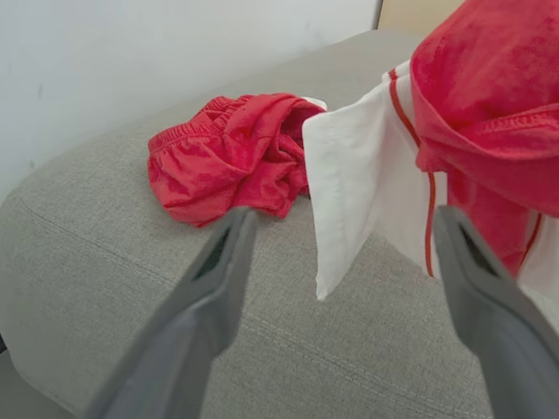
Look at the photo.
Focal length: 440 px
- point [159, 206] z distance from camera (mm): 407
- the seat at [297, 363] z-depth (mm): 322
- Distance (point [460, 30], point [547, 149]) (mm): 61
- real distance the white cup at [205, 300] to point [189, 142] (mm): Not in the image
